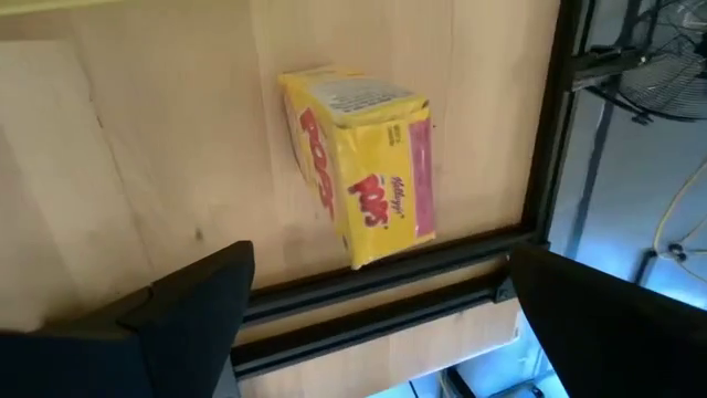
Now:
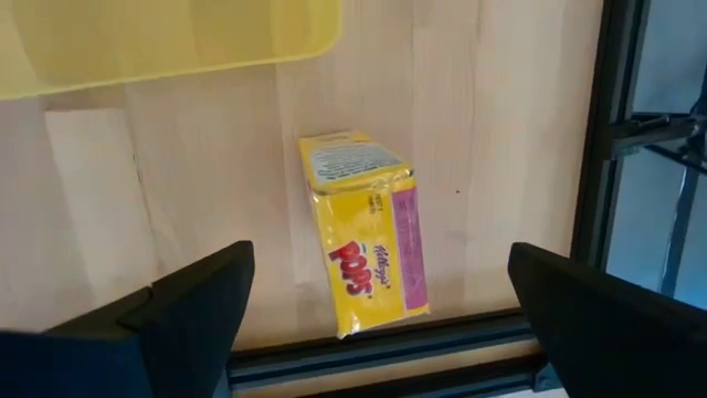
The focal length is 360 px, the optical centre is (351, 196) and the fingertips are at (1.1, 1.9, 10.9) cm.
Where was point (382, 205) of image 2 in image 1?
[400, 136]
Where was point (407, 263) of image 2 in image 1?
[420, 193]
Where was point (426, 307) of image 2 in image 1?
[433, 234]
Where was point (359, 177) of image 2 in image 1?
[377, 109]
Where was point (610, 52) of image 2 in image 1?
out of view
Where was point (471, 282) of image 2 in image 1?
[445, 212]
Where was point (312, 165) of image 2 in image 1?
[317, 99]
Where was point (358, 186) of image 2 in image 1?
[378, 118]
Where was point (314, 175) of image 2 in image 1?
[325, 108]
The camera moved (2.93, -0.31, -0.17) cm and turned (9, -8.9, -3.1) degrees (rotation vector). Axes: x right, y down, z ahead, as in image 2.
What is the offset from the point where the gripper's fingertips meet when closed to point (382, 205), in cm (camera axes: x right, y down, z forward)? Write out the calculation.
In image 1: (400, 136)
Lens distortion: small
Corrected for the turn = (400, 136) rotated by (-9, 8.9, 3.1) degrees = (459, 196)
Disparity in x = 459 - 382 = 77 px
Pixels from centre = 459 - 351 = 108 px
Depth = (focal length * move right - pixels from centre * move ahead) / disparity = (360 * 2.93 - 108 * (-0.17)) / 77 = (1054.8 - (-18.36)) / 77 = 1073.16 / 77 = 13.9 cm
Right of the camera = (x - centre x) * depth / focal length = (382 - 351) * 13.9 / 360 = 1.2 cm
Down from the camera = (y - centre y) * depth / focal length = (205 - 196) * 13.9 / 360 = 0.3 cm
Offset = (right, down, depth) - fingertips = (1.2, 0.3, 13.9) - (1.1, 1.9, 10.9) = (0.1, -1.6, 3.0) cm
Is that point where the fingertips would close? no
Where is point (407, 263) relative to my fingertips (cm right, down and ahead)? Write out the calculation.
In image 1: (420, 193)
Lens distortion: small
Corrected for the turn = (420, 193) rotated by (-9, 8.9, 3.1) degrees = (480, 257)
Disparity in x = 480 - 407 = 73 px
Pixels from centre = 480 - 351 = 129 px
Depth = (focal length * move right - pixels from centre * move ahead) / disparity = (360 * 2.93 - 129 * (-0.17)) / 73 = (1054.8 - (-21.93)) / 73 = 1076.73 / 73 = 14.7 cm
Right of the camera = (x - centre x) * depth / focal length = (407 - 351) * 14.7 / 360 = 2.3 cm
Down from the camera = (y - centre y) * depth / focal length = (263 - 196) * 14.7 / 360 = 2.7 cm
Offset = (right, down, depth) - fingertips = (2.3, 2.7, 14.7) - (1.1, 1.9, 10.9) = (1.2, 0.8, 3.8) cm
Is that point where the fingertips would close? no
